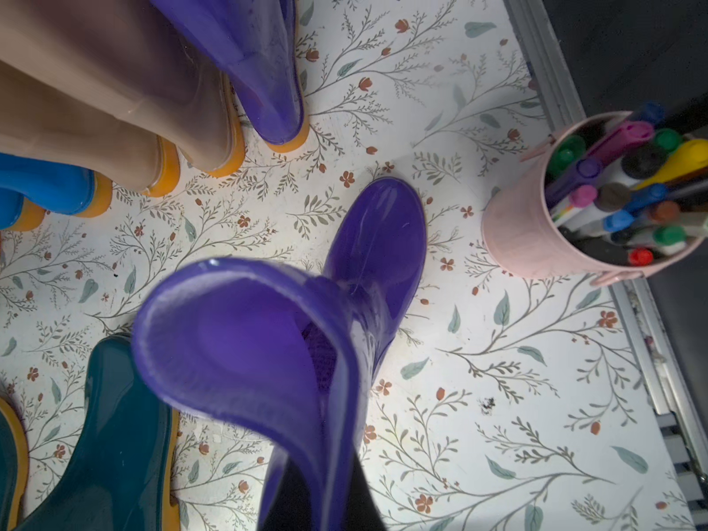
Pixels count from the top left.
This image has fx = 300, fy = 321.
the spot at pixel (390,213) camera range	290 millimeters
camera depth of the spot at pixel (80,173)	309 millimeters
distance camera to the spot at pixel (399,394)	308 millimeters
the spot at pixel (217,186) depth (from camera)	342 millimeters
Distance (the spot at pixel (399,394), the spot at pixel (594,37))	390 millimeters
